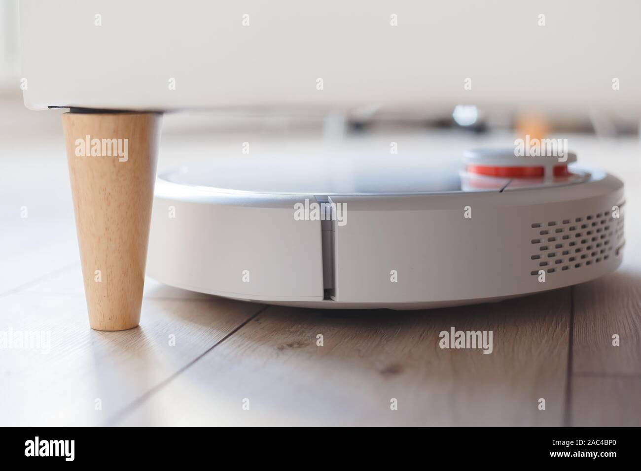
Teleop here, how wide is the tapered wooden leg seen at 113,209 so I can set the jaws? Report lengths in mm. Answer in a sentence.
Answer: The tapered wooden leg seen at 113,209 is approximately 51 millimeters in width.
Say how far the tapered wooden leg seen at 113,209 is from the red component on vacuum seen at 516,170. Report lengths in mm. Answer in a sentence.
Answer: The real-world distance between the tapered wooden leg seen at 113,209 and the red component on vacuum seen at 516,170 is approximately 324 millimeters.
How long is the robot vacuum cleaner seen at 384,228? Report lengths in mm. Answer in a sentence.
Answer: The span of the robot vacuum cleaner seen at 384,228 along its longest direction is 328 millimeters.
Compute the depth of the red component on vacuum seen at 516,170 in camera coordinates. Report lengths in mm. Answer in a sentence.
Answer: The distance from the camera to the red component on vacuum seen at 516,170 is 855 millimeters.
